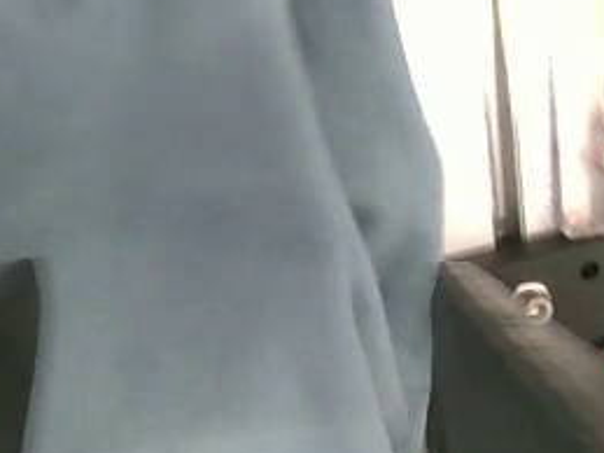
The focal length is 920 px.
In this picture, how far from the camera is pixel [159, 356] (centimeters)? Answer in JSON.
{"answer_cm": 23.0}
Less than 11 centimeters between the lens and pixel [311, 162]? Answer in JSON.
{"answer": false}
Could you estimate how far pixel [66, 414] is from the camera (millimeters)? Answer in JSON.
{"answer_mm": 228}
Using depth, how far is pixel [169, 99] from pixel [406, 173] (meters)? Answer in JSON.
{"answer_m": 0.067}
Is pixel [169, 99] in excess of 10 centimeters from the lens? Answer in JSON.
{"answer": true}
